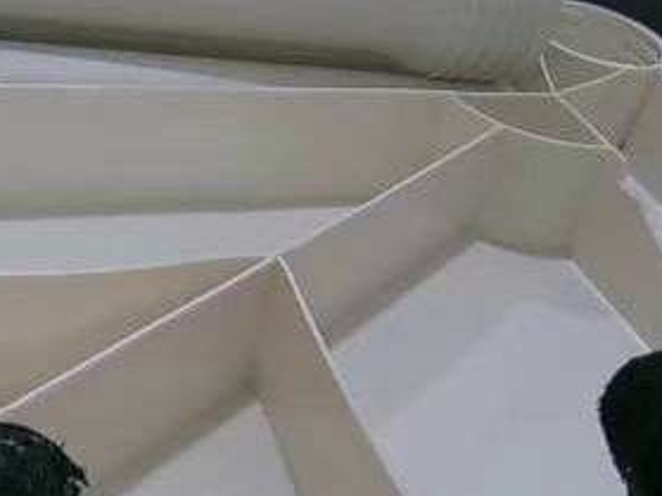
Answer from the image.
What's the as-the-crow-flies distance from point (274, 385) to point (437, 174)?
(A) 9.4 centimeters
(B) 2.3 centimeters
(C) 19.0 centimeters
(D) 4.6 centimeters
A
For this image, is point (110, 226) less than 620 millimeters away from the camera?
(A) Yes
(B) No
A
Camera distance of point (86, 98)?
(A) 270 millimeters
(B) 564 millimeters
A
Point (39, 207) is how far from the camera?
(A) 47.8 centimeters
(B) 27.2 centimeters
B
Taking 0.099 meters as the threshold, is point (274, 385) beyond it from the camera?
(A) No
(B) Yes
B
